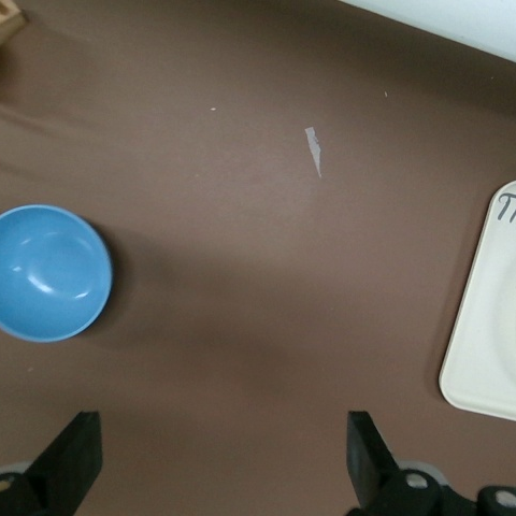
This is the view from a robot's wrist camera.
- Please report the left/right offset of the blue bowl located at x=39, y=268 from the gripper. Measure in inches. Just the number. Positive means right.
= -8.5
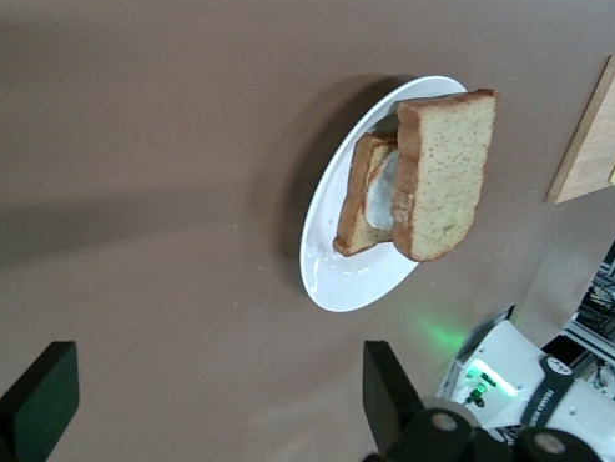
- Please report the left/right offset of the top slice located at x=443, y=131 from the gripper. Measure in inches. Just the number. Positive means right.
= 6.2
